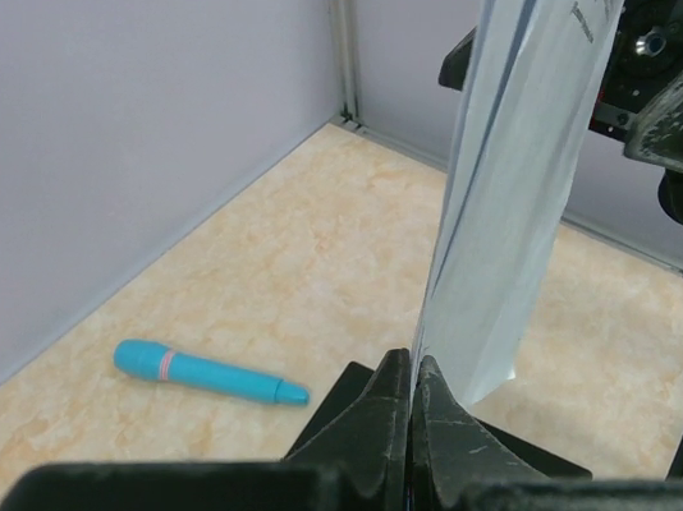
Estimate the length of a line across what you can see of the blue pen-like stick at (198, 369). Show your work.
Real size ≈ 23.4 cm
Edge pixels: (114, 353), (309, 392)
Size in the image = √((309 - 114)² + (392 - 353)²) = 199 px
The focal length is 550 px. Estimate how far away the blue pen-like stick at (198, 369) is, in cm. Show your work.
Distance from the camera = focal length · real size / size in the image = 550 · 23.4 / 199 = 64.7 cm
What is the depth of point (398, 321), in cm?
72.2
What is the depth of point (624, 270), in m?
0.773
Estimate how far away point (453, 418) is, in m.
0.098
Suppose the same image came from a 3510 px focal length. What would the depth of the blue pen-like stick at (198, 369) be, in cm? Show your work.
Distance from the camera = focal length · real size / size in the image = 3510 · 23.4 / 199 = 412.7 cm
